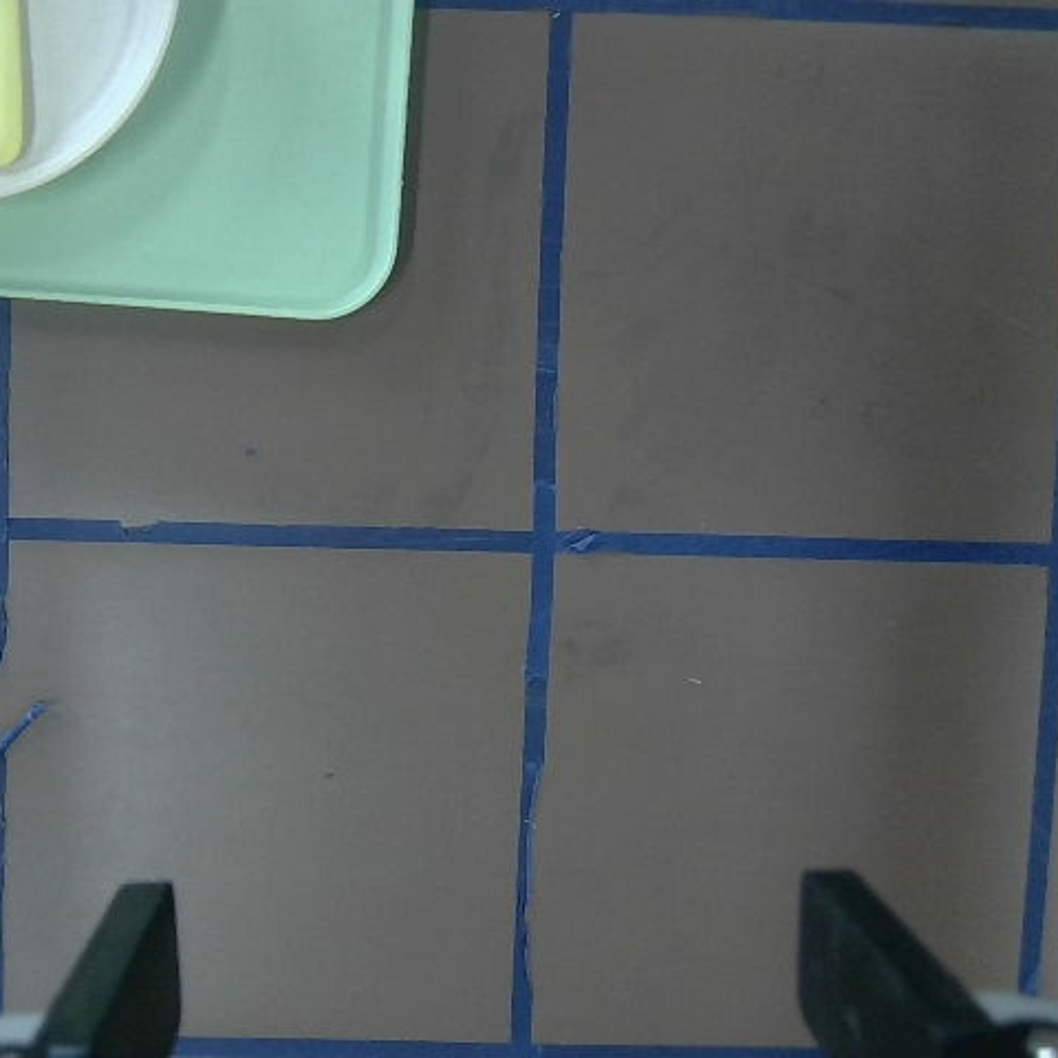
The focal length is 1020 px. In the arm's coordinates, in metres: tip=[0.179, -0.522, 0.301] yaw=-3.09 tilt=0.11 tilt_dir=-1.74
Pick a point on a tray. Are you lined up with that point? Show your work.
Tray: pixel (247, 188)
Where the gripper would land: (423, 665)
Error right in the image ~ -0.073 m
Error up in the image ~ 0.213 m
Image right, in the arm's axes = (cos(yaw), sin(yaw)) = (cos(-3.09), sin(-3.09)) = (-0.999, -0.052)
Image up, in the arm's axes = (-sin(yaw), cos(yaw)) = (0.052, -0.999)
Move = error right * image right + error up * image up = -0.073 * (-0.999, -0.052) + 0.213 * (0.052, -0.999) = (0.084, -0.209) m
Target = tip + move = (0.179, -0.522) + (0.084, -0.209) = (0.263, -0.731) m
Distance to move = sqrt(0.084**2 + (-0.209)**2) = 0.225 m
Lined up (within 0.02 m)? 0.225 >= 0.02, so no
